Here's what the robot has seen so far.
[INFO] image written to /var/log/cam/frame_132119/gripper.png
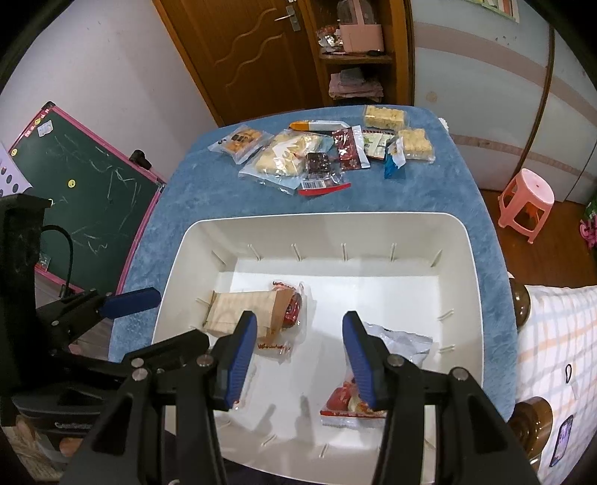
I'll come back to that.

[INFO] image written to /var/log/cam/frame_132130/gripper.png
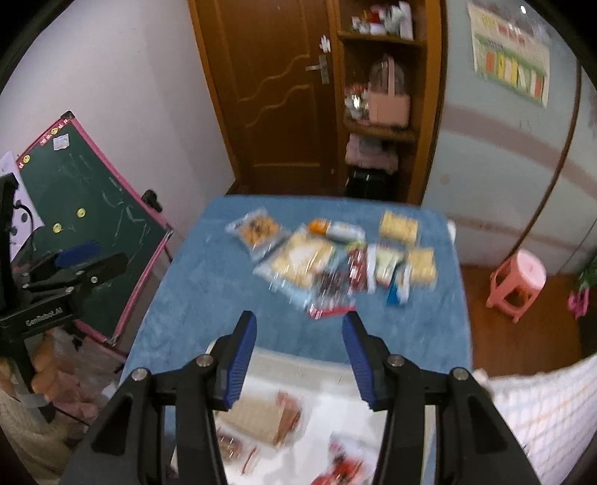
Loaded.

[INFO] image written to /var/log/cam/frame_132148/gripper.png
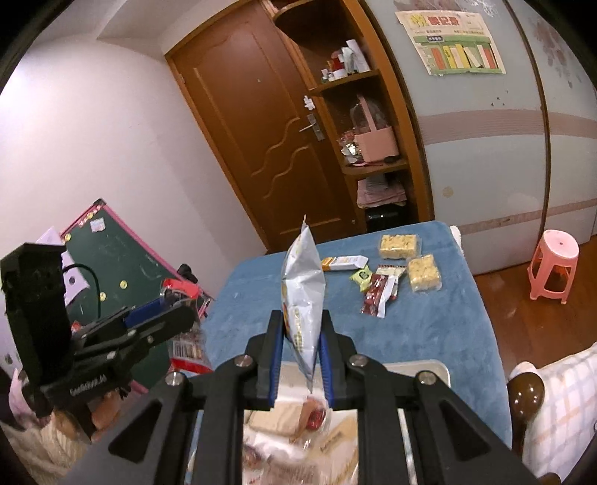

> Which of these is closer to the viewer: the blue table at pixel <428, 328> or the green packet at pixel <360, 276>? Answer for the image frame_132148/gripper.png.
The blue table
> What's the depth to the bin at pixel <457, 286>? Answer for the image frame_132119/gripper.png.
18.9 cm
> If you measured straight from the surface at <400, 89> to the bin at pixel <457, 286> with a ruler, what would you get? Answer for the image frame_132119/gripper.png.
84.9 cm
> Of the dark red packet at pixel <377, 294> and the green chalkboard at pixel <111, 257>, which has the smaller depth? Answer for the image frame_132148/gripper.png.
The dark red packet
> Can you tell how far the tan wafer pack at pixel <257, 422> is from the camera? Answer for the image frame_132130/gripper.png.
24.9 cm
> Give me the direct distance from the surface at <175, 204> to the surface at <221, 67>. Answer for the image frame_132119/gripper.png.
135.0 cm
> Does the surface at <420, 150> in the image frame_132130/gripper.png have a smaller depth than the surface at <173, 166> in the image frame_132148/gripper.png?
Yep
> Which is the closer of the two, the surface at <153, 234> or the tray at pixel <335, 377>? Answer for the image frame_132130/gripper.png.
The tray at pixel <335, 377>
